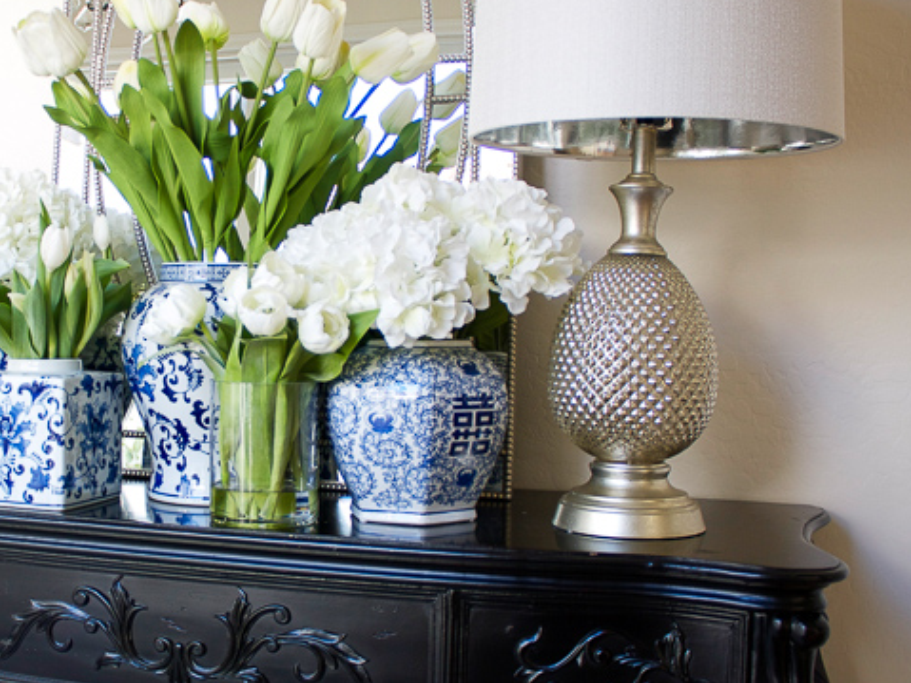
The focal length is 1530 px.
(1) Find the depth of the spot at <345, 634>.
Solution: 161 cm
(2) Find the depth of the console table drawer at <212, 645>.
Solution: 166 cm
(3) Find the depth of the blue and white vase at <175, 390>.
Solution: 176 cm
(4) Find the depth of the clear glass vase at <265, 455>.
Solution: 168 cm
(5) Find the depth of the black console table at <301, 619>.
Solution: 163 cm
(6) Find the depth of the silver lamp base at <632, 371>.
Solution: 162 cm
